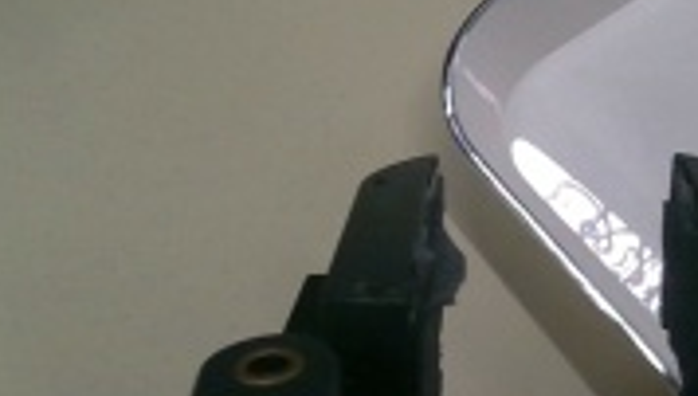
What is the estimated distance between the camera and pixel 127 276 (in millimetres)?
187

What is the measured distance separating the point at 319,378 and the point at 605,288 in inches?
3.71

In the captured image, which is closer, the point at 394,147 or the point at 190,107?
the point at 394,147

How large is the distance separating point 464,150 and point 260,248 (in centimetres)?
4.6

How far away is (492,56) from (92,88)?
101 millimetres

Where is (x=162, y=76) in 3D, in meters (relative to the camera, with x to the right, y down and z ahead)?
(-0.044, -0.030, 0.216)

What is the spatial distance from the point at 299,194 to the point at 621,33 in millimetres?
78

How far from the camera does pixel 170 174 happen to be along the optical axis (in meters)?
0.20

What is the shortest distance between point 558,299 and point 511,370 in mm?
16

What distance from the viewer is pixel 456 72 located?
0.18 m

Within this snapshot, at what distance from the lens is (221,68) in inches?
8.32

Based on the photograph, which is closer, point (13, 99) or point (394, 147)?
point (394, 147)

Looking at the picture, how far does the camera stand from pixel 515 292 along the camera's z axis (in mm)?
157

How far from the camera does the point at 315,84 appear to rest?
0.20 metres

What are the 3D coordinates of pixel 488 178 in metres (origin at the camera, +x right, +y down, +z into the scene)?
(0.027, -0.004, 0.164)

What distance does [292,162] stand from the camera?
0.19 m

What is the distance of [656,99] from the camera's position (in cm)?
16.8

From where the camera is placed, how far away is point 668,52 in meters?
0.17

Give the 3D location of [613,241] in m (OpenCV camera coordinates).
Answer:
(0.050, 0.008, 0.155)

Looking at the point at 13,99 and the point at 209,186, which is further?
the point at 13,99

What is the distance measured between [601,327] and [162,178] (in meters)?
0.10
